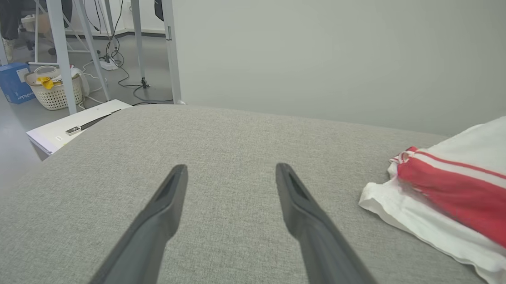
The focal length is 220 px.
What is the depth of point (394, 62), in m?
0.46
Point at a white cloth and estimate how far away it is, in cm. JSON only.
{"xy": [392, 200], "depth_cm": 19.7}
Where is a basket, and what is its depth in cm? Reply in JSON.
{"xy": [52, 99], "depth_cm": 103.6}
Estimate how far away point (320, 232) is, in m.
0.07
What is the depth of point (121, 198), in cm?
22.0
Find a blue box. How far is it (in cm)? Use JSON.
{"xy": [10, 73], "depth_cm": 106.0}
